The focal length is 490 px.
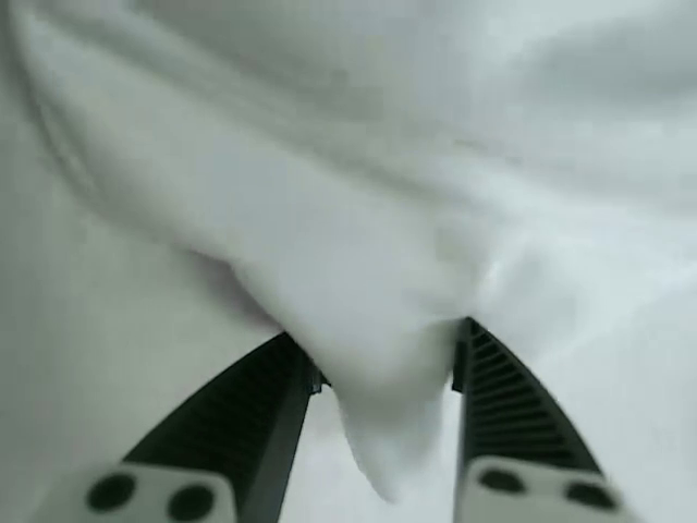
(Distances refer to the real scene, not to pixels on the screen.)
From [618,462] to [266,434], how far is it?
99 mm

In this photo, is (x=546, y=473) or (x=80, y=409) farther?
(x=80, y=409)

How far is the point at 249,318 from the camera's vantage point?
140mm

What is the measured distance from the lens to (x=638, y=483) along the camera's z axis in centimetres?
13.6

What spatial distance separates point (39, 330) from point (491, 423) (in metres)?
0.109

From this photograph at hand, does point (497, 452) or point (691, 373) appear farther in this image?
point (691, 373)

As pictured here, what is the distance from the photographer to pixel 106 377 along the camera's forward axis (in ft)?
0.418

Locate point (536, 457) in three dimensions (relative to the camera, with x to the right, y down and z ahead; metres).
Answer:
(0.036, 0.038, 0.093)

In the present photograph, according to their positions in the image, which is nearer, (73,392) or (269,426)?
(269,426)

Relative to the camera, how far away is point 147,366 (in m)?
0.127

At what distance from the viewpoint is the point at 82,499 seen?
80 millimetres

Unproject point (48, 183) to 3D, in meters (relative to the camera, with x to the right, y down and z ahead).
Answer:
(-0.068, -0.017, 0.116)

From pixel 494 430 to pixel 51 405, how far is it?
0.364 feet

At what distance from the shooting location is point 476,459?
0.093 metres

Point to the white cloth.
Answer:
[327,165]

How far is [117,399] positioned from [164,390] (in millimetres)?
13

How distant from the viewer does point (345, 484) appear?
0.483 ft

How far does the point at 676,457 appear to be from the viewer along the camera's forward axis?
13.4 centimetres
